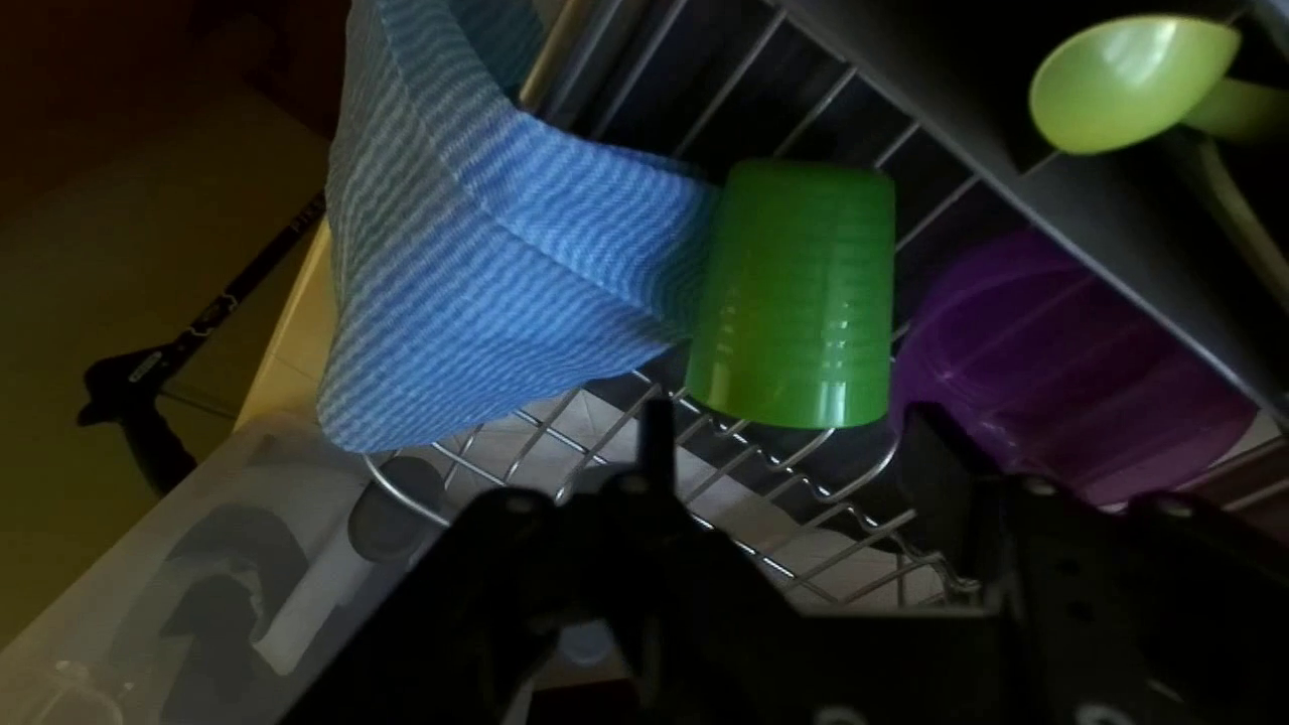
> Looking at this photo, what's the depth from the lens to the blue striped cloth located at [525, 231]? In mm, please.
238 mm
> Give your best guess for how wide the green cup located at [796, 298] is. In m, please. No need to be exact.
0.06 m
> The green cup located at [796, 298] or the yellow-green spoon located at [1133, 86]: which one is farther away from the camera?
the green cup
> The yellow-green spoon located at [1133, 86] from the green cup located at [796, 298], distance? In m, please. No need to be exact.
0.10 m
